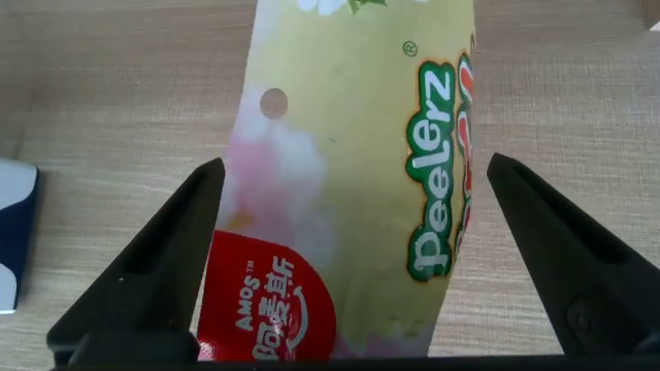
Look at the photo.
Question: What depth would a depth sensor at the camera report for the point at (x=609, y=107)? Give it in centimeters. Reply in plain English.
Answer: Approximately 24.5 cm.

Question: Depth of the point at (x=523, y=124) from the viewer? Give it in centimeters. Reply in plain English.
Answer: The point at (x=523, y=124) sits about 24.7 cm away.

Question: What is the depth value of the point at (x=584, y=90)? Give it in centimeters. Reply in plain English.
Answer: That's 24.9 cm.

